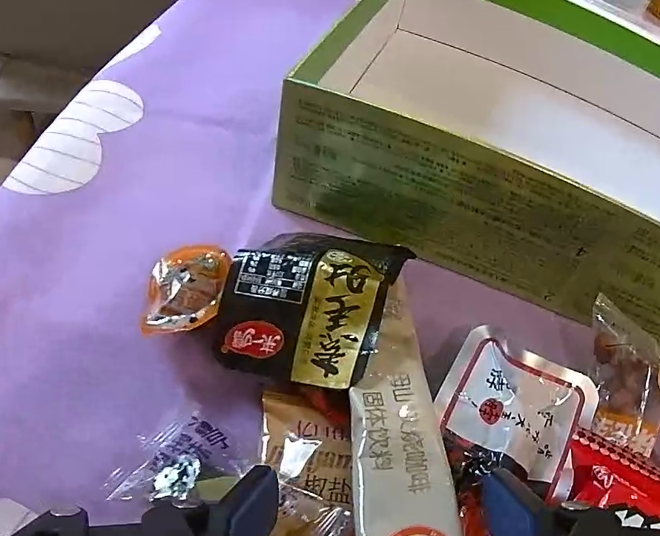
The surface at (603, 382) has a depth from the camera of 18.5 centimetres.
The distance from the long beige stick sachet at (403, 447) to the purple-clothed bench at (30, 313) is 15.2 centimetres.
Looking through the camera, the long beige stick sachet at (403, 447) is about 15.0 centimetres away.
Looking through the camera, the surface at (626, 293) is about 20.6 centimetres away.
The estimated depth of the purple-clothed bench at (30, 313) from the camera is 19.8 centimetres.
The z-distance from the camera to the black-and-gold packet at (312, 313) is 18.7 centimetres.
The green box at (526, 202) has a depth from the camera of 19.6 centimetres.
